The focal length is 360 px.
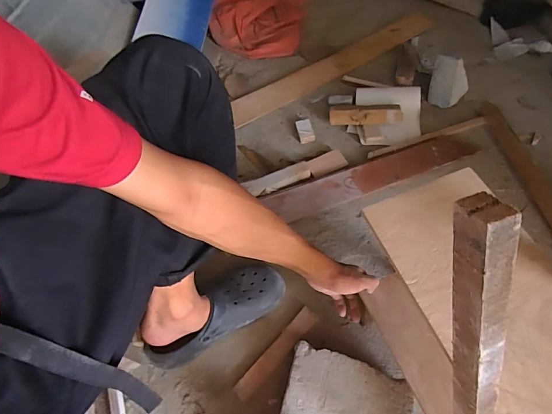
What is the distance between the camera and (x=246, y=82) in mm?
1147

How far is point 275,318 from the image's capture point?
2.402ft

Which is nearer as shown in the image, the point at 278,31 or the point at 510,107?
the point at 510,107

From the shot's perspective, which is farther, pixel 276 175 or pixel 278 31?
pixel 278 31

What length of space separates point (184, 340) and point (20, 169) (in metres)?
0.438

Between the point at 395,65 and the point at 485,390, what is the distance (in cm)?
103.3

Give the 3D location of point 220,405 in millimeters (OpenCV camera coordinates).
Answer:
(-97, 348, 650)

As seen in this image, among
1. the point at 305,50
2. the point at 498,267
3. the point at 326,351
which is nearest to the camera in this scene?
the point at 498,267

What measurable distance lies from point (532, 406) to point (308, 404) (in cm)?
34.7

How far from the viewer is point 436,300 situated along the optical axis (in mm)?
363

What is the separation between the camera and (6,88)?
254 mm

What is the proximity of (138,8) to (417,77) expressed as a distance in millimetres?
945

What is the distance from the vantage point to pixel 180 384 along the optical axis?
26.69 inches

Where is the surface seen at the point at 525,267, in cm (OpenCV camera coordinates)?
(26.8, 6.5, 37.0)

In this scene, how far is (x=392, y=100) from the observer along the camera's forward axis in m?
0.978

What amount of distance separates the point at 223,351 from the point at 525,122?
3.184 feet

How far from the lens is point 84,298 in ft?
1.356

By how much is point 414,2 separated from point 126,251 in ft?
4.467

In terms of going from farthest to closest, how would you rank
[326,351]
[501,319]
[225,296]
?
[225,296], [326,351], [501,319]

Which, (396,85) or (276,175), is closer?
(276,175)

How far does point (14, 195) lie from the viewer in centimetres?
38.5

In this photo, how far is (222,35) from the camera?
1217 mm

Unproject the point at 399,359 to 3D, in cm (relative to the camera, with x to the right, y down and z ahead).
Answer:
(18.6, 22.8, 53.0)
